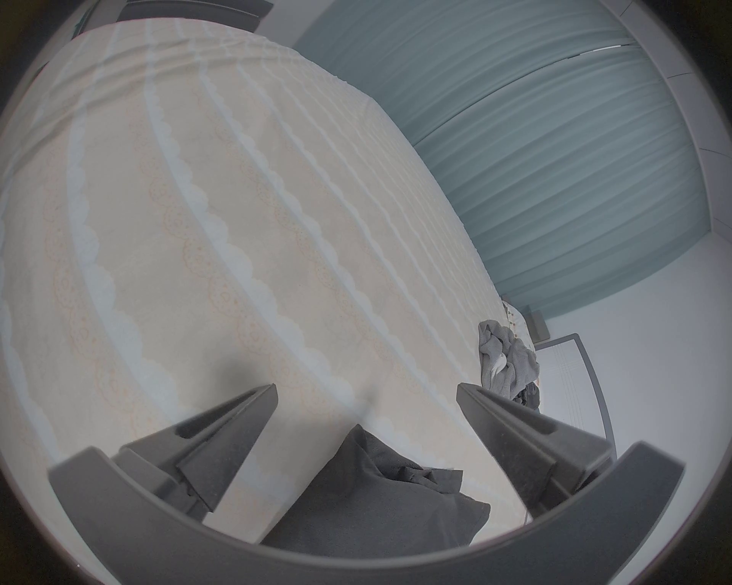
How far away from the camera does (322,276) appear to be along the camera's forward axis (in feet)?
0.530

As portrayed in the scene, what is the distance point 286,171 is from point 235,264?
0.120m

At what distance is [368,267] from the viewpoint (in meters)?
0.211

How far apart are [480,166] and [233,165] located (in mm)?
1469

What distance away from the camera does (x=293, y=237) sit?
15.3 centimetres

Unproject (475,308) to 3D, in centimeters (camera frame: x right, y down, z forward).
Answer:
(30.5, 4.3, 50.1)

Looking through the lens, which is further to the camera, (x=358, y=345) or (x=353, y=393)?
(x=358, y=345)

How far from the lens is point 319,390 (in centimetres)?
12.4

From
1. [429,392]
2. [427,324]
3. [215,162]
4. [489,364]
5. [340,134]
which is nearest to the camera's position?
[215,162]

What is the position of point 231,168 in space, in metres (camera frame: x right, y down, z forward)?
(-0.110, -0.103, 0.127)

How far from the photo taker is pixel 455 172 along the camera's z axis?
1151 mm

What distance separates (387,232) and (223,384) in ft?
0.833

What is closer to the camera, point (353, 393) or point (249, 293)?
point (249, 293)

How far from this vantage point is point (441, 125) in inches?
40.27

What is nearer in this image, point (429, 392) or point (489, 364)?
point (429, 392)

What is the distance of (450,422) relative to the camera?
0.730ft

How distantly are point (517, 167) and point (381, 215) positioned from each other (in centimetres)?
136.6

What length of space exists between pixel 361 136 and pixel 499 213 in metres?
1.226

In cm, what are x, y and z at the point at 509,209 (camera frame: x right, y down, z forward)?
(98.5, -56.8, 109.9)

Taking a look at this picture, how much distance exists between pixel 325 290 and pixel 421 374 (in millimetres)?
146

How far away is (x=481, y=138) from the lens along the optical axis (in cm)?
95.7

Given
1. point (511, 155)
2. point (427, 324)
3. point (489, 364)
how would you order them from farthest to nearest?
point (511, 155) > point (489, 364) > point (427, 324)

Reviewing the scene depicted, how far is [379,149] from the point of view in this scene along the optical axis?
0.422 m
